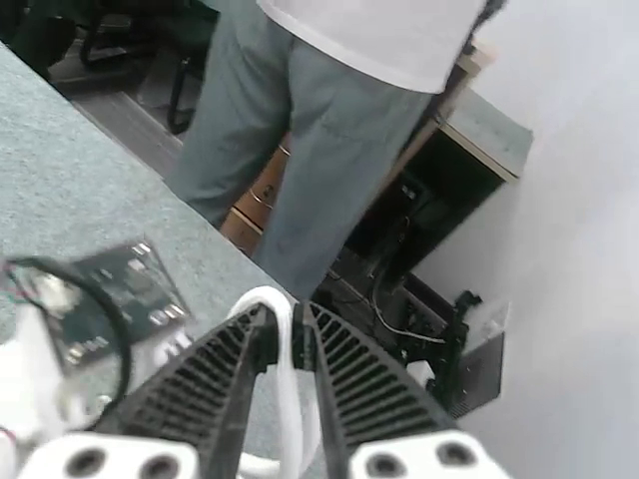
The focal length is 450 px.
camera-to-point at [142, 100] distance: 67 inches.
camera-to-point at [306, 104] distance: 26 inches.
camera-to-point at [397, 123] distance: 26 inches.
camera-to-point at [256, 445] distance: 17 inches.
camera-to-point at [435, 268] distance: 68 inches.
